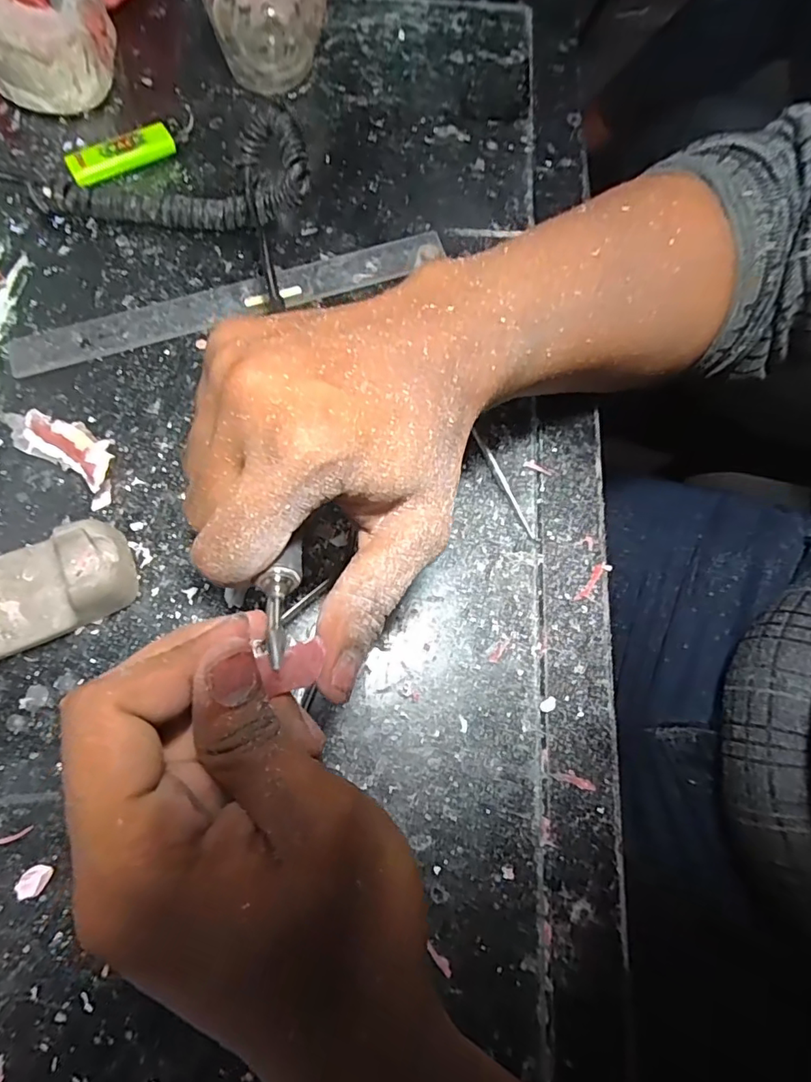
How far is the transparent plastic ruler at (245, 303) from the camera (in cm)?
30.8
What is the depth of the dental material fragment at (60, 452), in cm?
27.1
